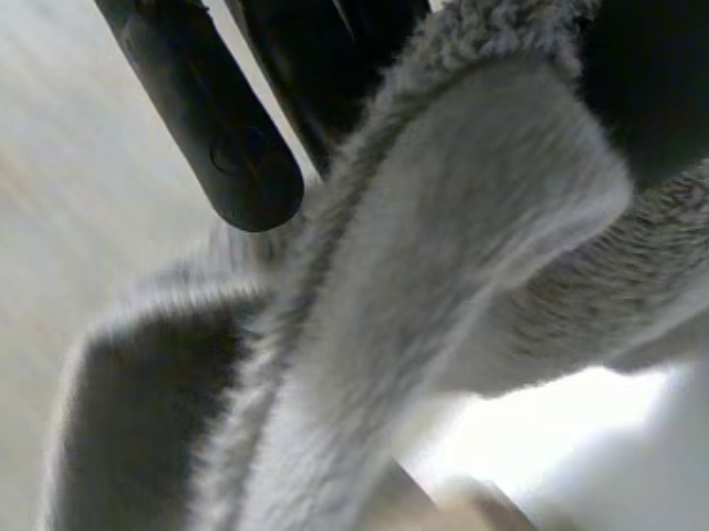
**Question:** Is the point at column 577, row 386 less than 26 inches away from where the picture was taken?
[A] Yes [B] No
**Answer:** A

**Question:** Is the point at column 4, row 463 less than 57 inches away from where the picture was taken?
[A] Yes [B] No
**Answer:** A

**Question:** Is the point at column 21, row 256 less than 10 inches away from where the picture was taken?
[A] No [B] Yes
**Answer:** A

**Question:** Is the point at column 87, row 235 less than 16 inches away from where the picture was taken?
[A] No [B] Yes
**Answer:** A

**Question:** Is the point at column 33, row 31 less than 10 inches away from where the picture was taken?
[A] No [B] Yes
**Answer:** A

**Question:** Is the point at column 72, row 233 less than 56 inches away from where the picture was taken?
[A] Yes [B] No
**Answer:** A

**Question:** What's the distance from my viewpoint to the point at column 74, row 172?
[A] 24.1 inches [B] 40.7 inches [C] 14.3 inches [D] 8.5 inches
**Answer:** A

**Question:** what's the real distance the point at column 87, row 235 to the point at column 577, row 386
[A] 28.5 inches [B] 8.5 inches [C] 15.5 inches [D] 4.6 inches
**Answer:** C

